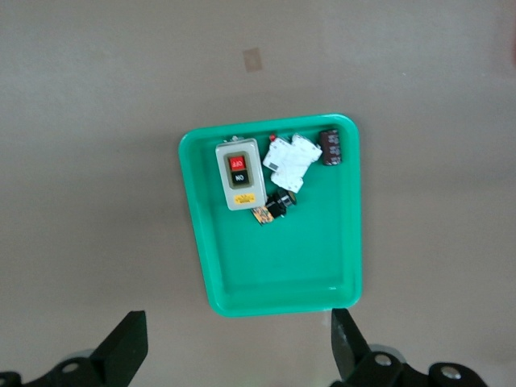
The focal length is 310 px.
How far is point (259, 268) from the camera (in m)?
0.550
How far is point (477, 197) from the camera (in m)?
0.493
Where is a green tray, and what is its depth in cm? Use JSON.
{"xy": [274, 282], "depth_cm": 55.8}
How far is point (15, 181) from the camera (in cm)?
51.6
